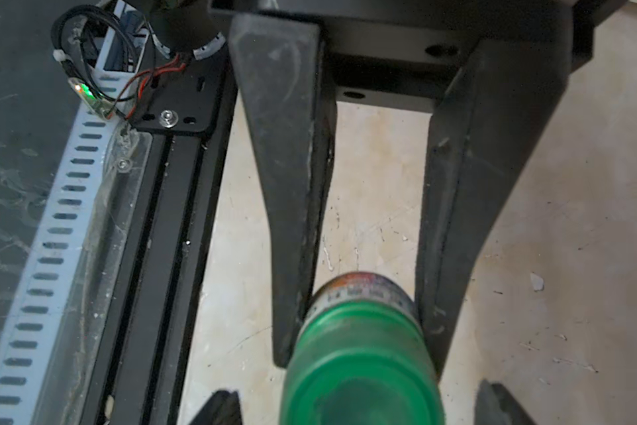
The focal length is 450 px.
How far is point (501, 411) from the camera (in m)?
0.082
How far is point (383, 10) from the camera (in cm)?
9.5
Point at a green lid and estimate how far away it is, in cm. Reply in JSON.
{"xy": [360, 409], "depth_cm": 8.9}
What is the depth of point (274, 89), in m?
0.097
